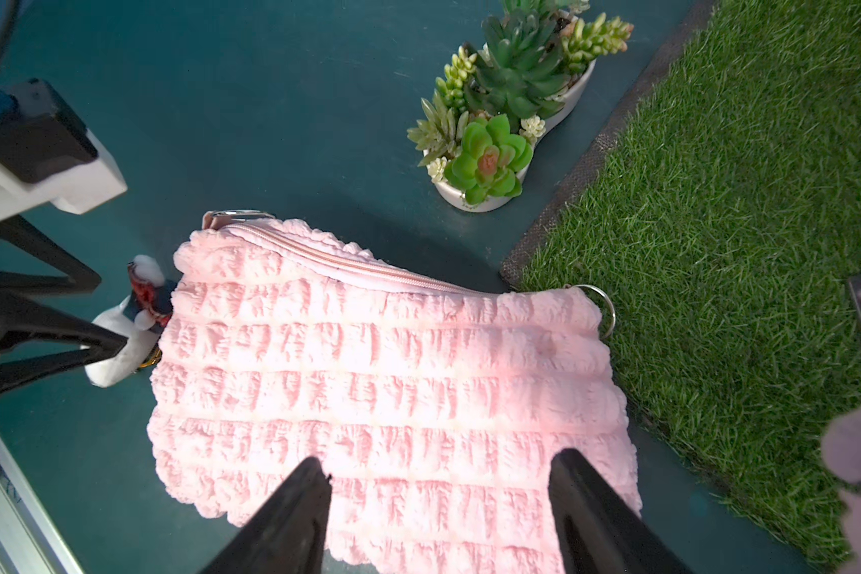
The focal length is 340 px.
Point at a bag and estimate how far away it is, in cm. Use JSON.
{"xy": [333, 356], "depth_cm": 20.3}
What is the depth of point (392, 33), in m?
0.33
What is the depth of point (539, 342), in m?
0.19
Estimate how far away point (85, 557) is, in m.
0.27
